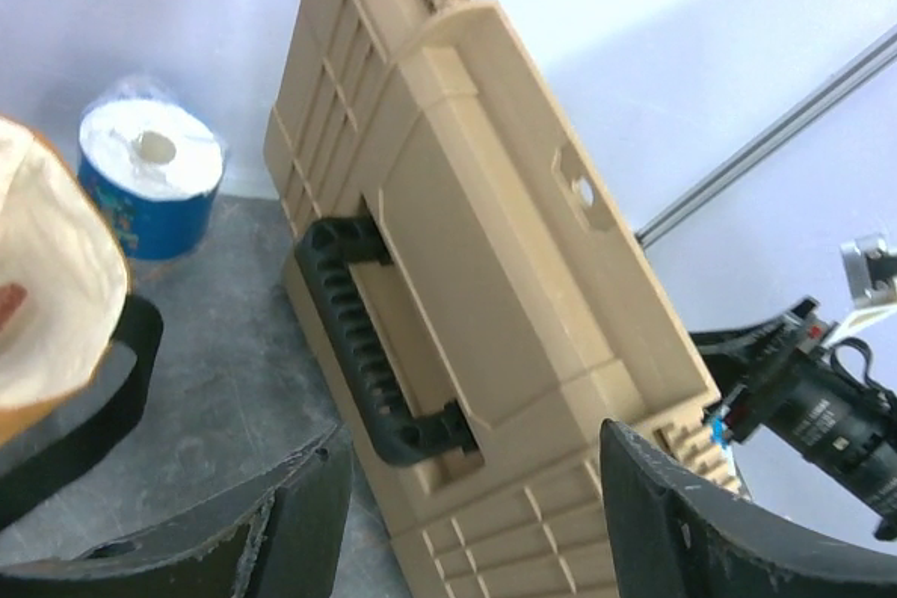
1. How far forward until the jaws are level with the handle located at (405, 438) (millimetres)? A rough figure will do. Leave out the unit.
78
2. Check whether the handle located at (405, 438) lies right of the TCP. True or false?
false
